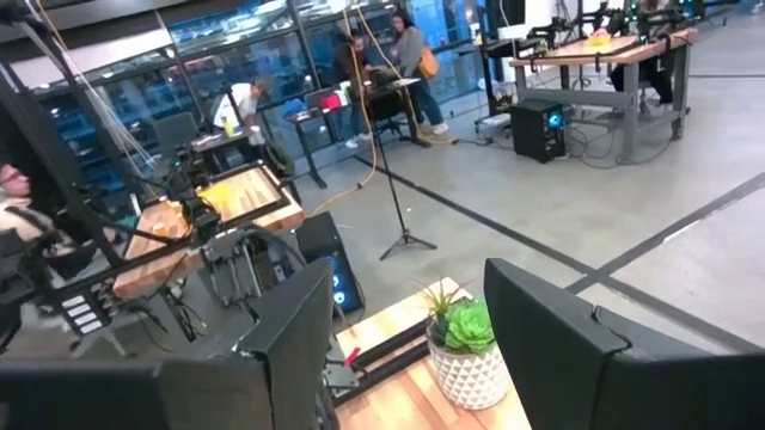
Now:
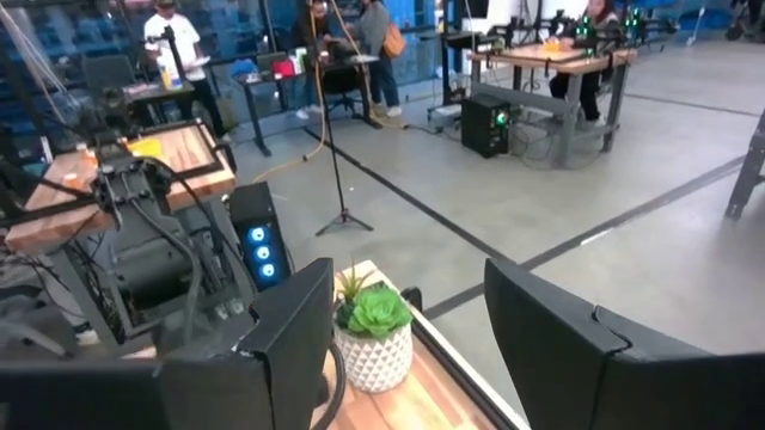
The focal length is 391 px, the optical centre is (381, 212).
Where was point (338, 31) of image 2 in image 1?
[378, 60]
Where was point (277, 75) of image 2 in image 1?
[325, 110]
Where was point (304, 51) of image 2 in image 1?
[348, 84]
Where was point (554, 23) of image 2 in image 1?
[597, 16]
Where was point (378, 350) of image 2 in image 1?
[478, 365]
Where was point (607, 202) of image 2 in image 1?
[687, 193]
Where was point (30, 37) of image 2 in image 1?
[112, 109]
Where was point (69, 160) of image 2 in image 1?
[155, 212]
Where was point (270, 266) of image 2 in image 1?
[341, 294]
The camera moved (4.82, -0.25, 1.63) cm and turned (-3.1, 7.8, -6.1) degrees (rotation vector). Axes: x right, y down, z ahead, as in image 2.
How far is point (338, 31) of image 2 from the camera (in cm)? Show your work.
Same point in image 1: (378, 60)
Lens distortion: small
Without the rotation = (378, 60) rotated by (3.1, -7.8, 6.1) degrees = (342, 32)
Disparity in x = 342 − 338 = 4 px, too small to triangulate
Estimated depth ≈ 468.5 cm
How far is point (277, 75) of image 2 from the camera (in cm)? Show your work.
Same point in image 1: (325, 110)
Lens distortion: small
Without the rotation = (325, 110) rotated by (3.1, -7.8, 6.1) degrees = (281, 75)
Disparity in x = 281 − 277 = 4 px, too small to triangulate
Estimated depth ≈ 423.7 cm
